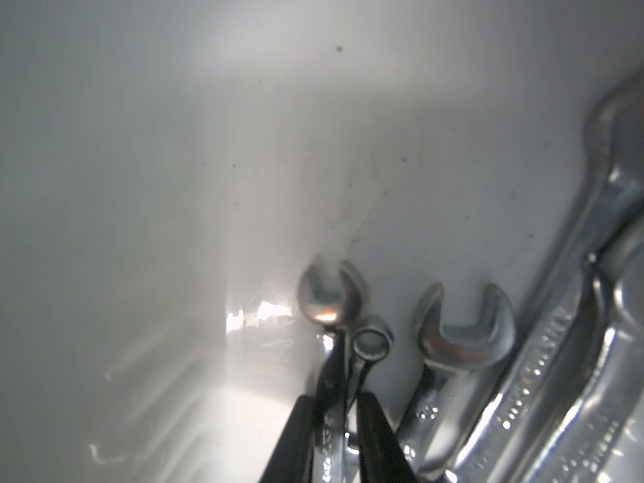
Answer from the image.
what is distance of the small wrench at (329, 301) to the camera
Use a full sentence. From the viewpoint of this photo, the small wrench at (329, 301) is 8.2 cm away.
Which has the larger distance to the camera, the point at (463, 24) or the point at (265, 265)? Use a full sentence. Between the point at (463, 24) and the point at (265, 265), the greater distance from the camera belongs to the point at (265, 265).
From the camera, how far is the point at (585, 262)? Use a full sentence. The photo places the point at (585, 262) at a depth of 7.2 cm.
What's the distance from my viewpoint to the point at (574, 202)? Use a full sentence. The camera is separated from the point at (574, 202) by 6.8 cm.
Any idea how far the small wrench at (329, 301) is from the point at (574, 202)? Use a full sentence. The small wrench at (329, 301) and the point at (574, 202) are 6.9 cm apart.
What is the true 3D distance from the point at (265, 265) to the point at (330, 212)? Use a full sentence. The straight-line distance between the point at (265, 265) and the point at (330, 212) is 2.6 cm.
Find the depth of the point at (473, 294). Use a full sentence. The range from the camera to the point at (473, 294) is 7.9 cm.
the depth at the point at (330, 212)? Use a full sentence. The point at (330, 212) has a depth from the camera of 7.6 cm.
